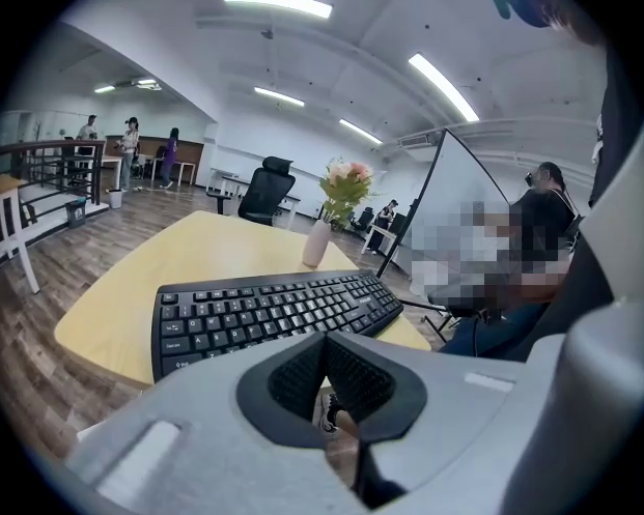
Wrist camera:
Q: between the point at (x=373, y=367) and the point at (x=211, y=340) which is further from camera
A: the point at (x=211, y=340)
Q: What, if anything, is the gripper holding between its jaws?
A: Nothing
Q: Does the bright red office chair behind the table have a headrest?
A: Yes, but the chair is black, not red.
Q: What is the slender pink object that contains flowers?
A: A vase
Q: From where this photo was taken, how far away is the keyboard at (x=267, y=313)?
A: 20.4 cm
